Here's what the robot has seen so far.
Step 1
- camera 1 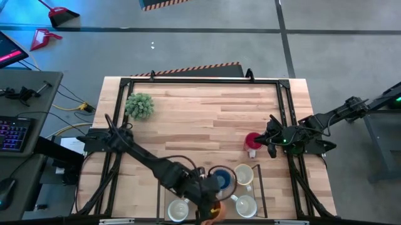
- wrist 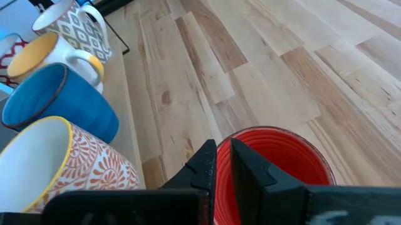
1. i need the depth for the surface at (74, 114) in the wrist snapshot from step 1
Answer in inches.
Around 8.7 inches
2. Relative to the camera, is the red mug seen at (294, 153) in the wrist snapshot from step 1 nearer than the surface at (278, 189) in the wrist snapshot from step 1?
Nope
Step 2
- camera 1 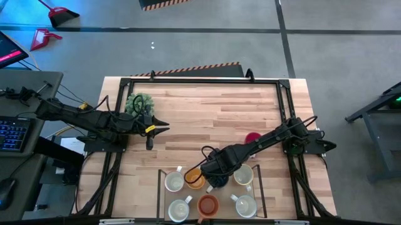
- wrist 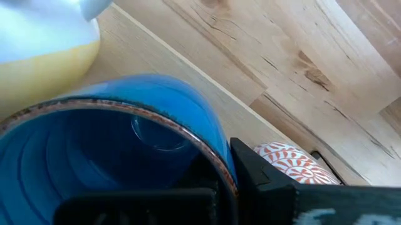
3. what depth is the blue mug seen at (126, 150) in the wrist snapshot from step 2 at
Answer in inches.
Around 5.1 inches
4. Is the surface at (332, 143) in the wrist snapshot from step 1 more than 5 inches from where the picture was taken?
Yep
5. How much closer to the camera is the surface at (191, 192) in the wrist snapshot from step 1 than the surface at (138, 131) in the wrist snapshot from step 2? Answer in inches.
4.2 inches
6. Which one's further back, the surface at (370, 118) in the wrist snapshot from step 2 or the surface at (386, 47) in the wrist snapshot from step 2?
The surface at (370, 118) in the wrist snapshot from step 2
